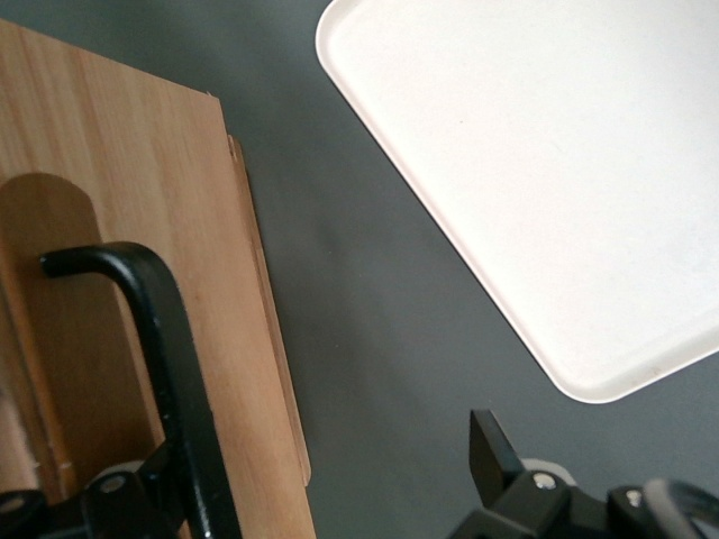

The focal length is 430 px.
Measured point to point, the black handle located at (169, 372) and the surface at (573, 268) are 31.4 centimeters apart.
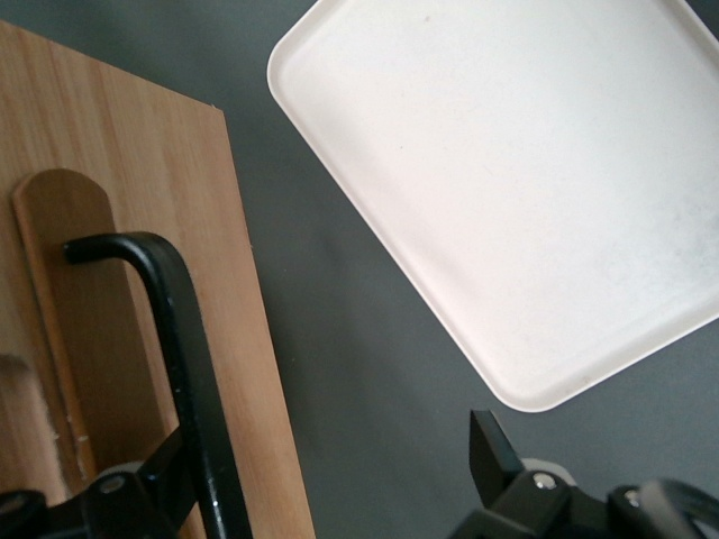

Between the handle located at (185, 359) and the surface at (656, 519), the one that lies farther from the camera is the handle located at (185, 359).
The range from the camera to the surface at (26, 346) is 11.9 centimeters.
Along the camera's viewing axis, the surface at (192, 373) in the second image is 11.7 centimeters out.
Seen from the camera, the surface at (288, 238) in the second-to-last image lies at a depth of 40.2 centimeters.
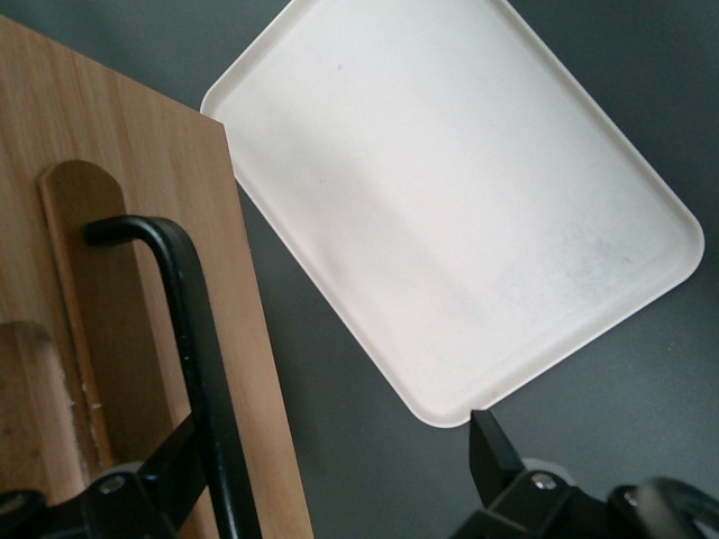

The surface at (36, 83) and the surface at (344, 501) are 41.5 centimeters apart.
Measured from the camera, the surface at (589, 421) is 36.0 centimeters away.
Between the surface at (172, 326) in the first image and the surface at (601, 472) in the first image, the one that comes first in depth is the surface at (172, 326) in the first image.
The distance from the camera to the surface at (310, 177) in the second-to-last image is 39.1 centimeters.
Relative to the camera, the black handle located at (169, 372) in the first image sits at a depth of 11.0 centimeters.
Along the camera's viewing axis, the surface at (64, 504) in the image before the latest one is 9.9 centimeters out.
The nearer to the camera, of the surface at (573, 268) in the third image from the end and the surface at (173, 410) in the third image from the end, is the surface at (173, 410) in the third image from the end.
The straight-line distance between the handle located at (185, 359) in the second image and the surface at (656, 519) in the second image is 11.2 centimeters.
